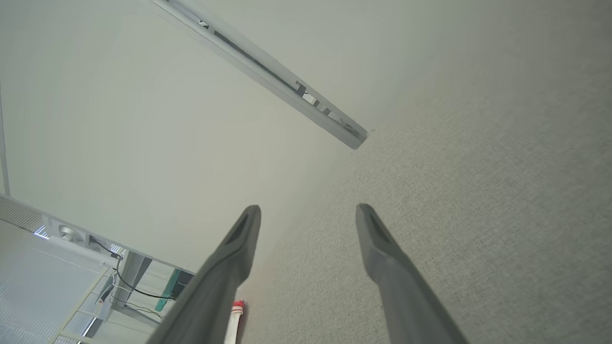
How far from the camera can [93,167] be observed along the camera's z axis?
32.49 inches

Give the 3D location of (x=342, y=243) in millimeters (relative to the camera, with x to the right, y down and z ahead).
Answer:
(47, 66, 302)

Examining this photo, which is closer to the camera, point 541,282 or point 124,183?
point 541,282

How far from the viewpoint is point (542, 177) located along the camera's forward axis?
14.9 centimetres

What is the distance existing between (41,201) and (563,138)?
148.6cm

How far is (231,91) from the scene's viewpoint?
66.4cm

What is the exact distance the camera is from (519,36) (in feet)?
0.736

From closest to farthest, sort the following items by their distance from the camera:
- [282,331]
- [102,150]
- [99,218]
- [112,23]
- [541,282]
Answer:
[541,282] → [282,331] → [112,23] → [102,150] → [99,218]

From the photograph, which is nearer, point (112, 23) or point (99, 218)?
point (112, 23)

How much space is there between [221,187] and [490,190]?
0.817 meters

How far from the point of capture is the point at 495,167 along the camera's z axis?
0.179 metres

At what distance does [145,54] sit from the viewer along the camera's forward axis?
61.0cm

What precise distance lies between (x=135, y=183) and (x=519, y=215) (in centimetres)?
104.3

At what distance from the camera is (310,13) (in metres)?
0.551

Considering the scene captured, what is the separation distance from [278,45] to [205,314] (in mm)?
673

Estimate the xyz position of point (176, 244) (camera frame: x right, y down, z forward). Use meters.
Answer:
(-0.577, 0.235, 1.055)

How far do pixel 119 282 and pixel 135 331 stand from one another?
176.7cm

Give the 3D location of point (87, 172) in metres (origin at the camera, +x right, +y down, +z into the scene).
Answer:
(-0.794, -0.070, 0.839)

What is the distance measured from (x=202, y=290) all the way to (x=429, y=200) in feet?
0.692

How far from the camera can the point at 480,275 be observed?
0.506ft

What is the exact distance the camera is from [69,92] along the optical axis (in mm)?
671

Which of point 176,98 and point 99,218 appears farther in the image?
point 99,218

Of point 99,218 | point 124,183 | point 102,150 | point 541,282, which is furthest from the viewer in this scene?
point 99,218
